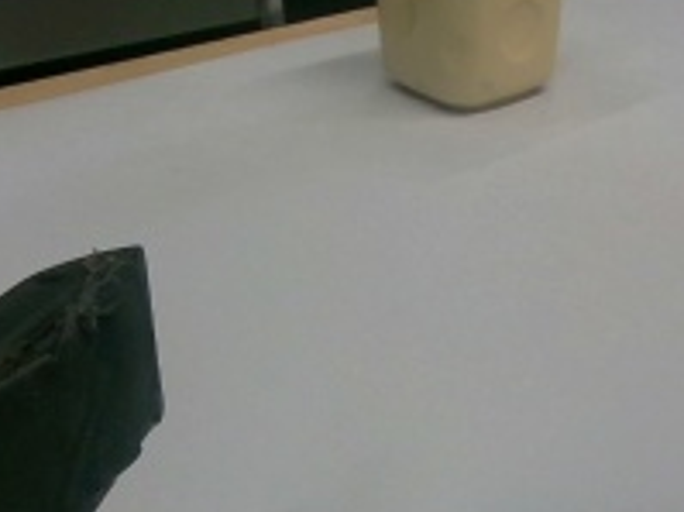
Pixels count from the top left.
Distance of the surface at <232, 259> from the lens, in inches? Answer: 11.5 in
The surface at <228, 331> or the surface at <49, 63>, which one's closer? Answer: the surface at <228, 331>
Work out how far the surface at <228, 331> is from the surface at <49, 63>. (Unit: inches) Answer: 66.1 in
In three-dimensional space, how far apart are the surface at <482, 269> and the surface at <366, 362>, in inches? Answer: 2.6 in
